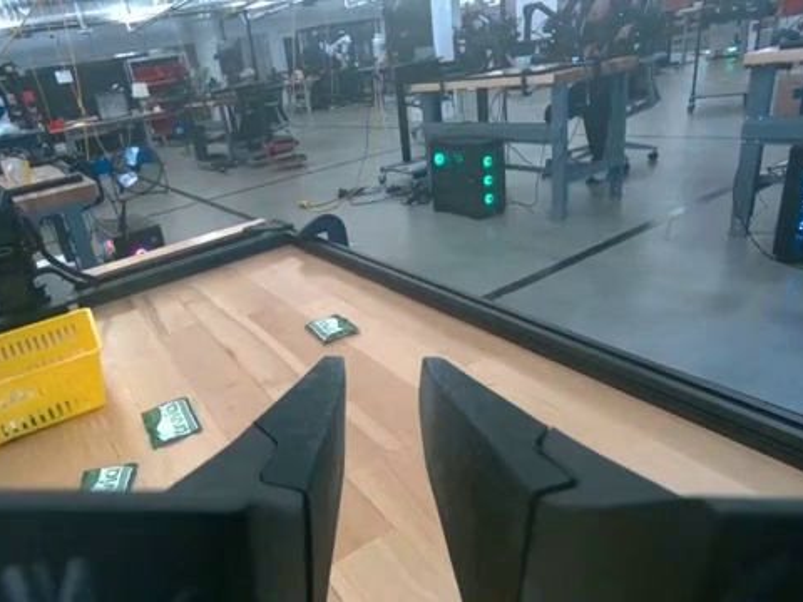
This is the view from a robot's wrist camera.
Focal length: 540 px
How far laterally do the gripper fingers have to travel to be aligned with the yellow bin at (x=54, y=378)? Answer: left by 23.9 centimetres
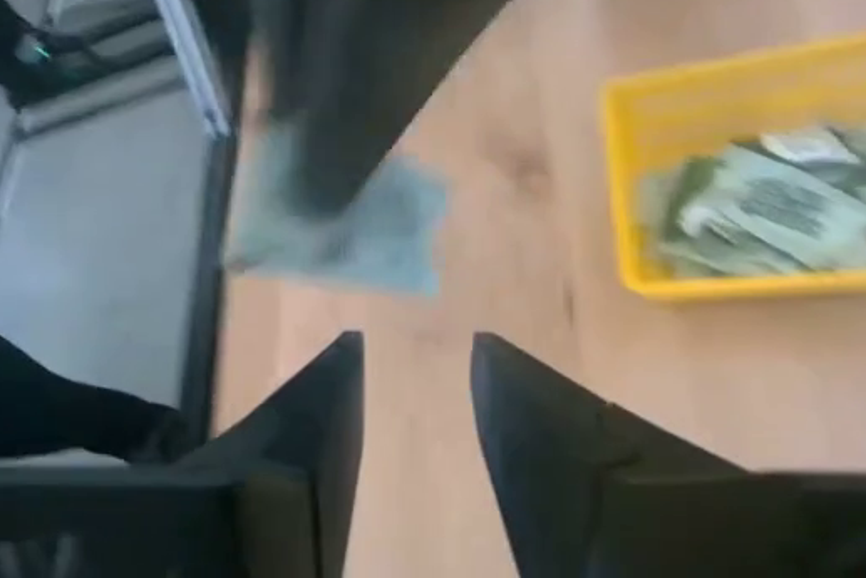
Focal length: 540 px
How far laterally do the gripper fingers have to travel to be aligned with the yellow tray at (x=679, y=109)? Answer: right by 15.0 centimetres
